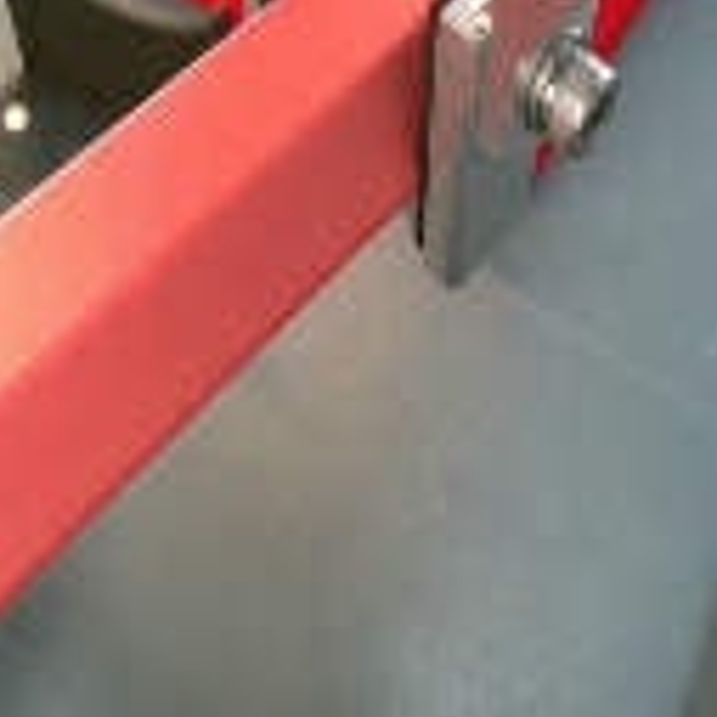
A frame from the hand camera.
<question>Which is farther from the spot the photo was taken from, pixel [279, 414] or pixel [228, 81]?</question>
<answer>pixel [279, 414]</answer>
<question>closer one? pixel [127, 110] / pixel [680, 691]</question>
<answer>pixel [680, 691]</answer>
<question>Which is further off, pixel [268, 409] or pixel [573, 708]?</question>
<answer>pixel [268, 409]</answer>
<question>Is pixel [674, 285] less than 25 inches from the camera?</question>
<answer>yes</answer>
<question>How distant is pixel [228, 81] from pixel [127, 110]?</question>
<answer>9.9 inches</answer>
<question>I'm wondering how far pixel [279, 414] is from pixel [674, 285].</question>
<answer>6.3 inches</answer>
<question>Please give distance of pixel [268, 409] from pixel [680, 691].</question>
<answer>5.9 inches</answer>
